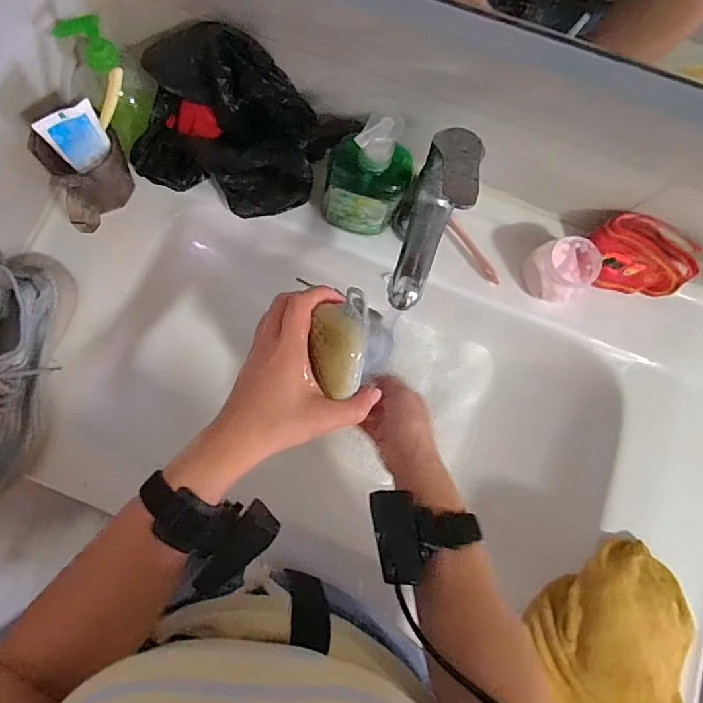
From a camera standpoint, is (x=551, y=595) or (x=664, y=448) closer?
(x=551, y=595)

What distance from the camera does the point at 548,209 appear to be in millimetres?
571

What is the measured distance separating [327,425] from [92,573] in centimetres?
18.2

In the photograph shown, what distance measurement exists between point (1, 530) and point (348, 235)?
66.0 centimetres

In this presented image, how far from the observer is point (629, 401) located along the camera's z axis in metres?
0.602

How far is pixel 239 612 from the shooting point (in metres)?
0.387

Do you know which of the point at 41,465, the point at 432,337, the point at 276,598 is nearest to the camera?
the point at 276,598

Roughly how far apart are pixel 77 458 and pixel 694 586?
0.641 metres

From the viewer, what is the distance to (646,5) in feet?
1.706

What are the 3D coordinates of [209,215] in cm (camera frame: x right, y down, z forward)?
(-18.1, -17.3, 58.4)

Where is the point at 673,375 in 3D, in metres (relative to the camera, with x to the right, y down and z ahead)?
(0.343, 0.021, 0.589)

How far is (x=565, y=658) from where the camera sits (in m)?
0.504

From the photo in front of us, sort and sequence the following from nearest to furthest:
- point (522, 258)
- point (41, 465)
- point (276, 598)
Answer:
point (276, 598)
point (41, 465)
point (522, 258)

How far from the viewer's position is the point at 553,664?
508 millimetres

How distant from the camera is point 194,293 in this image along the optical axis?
0.600 metres

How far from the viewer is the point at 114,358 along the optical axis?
540mm

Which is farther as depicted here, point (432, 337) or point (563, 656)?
point (432, 337)

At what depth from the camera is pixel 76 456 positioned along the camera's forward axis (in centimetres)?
50.5

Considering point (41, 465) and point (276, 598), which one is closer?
point (276, 598)

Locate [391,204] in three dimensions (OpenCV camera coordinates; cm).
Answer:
(3.7, -15.1, 49.2)

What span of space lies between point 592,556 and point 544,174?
0.394m

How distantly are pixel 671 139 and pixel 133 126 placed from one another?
0.542 meters

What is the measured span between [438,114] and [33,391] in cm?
50.7
